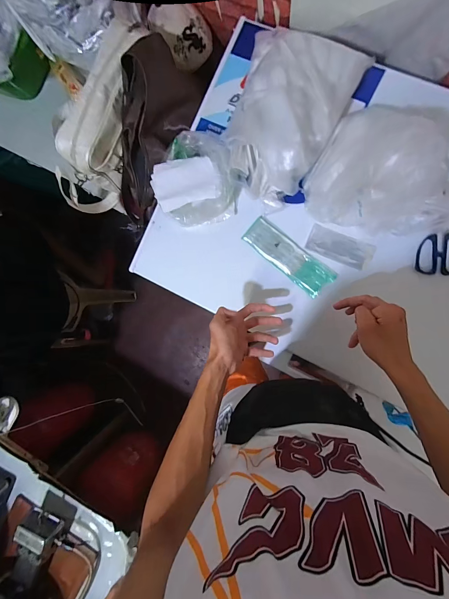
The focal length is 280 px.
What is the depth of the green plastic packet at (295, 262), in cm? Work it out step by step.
Endpoints: (251, 225), (325, 286)
Actual size ≈ 19.5 cm
Size in the image = √((325 − 251)² + (286 − 225)²) = 96 px
Distance = focal length × actual size ÷ size in the image = 280 × 19.5 ÷ 96 = 56.9 cm
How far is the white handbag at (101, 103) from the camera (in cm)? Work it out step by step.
Endpoints: (116, 17), (90, 214)
Actual size ≈ 44.7 cm
Size in the image = √((116 − 90)² + (214 − 17)²) = 199 px
Distance = focal length × actual size ÷ size in the image = 280 × 44.7 ÷ 199 = 62.9 cm
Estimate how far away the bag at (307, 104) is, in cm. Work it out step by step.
Endpoints: (322, 37), (241, 186)
Actual size ≈ 31.5 cm
Size in the image = √((322 − 241)² + (186 − 37)²) = 170 px
Distance = focal length × actual size ÷ size in the image = 280 × 31.5 ÷ 170 = 51.9 cm
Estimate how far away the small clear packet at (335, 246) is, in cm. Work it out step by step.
Endpoints: (308, 235), (371, 259)
Actual size ≈ 13.3 cm
Size in the image = √((371 − 308)² + (259 − 235)²) = 67 px
Distance = focal length × actual size ÷ size in the image = 280 × 13.3 ÷ 67 = 55.6 cm
